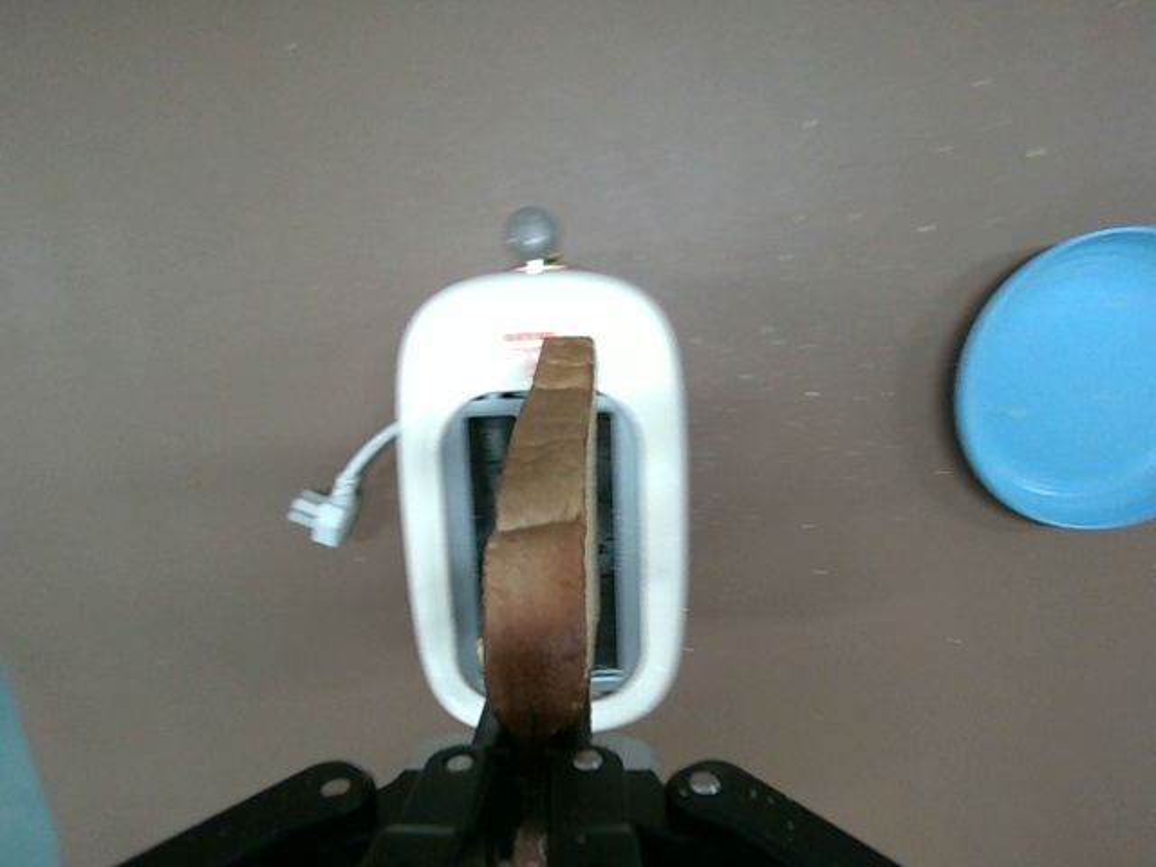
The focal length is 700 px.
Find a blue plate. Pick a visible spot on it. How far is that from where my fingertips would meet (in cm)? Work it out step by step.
Where the fingertips would meet: pixel (539, 705), depth ≈ 16.4 cm
Blue plate: pixel (1057, 365), depth ≈ 46.2 cm
Ahead = object depth - fingertip depth = 46.2 - 16.4 = 29.8 cm
Right of the fingertips ≈ 32.6 cm
Down from the fingertips ≈ -11.2 cm
Distance = √(ahead² + right² + down²) = √(29.8² + 32.6² + (-11.2)²) = 45.6 cm
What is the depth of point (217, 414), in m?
0.457
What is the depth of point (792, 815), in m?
0.101
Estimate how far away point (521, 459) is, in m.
0.157
